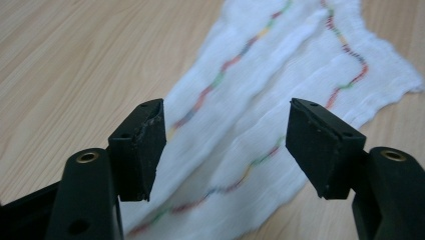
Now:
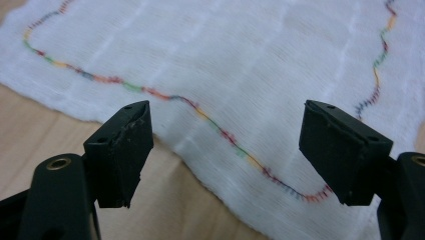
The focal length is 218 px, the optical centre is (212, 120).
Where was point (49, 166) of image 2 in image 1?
on the gripper
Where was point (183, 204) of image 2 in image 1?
hidden
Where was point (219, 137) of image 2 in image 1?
hidden
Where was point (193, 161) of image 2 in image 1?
hidden
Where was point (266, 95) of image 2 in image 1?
hidden
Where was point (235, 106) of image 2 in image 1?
hidden
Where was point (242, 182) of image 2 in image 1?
hidden
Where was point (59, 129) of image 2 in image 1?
[6, 162]
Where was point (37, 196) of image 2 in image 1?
on the gripper
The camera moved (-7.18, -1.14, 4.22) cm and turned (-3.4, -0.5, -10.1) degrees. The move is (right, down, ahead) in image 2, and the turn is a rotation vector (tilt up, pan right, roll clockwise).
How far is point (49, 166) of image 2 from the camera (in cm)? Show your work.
Match in image 1: it moves with the camera, so can't triangulate
Estimated depth ≈ 6.5 cm
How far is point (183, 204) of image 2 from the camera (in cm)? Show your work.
Match in image 1: hidden, so can't triangulate
Estimated depth ≈ 11.4 cm
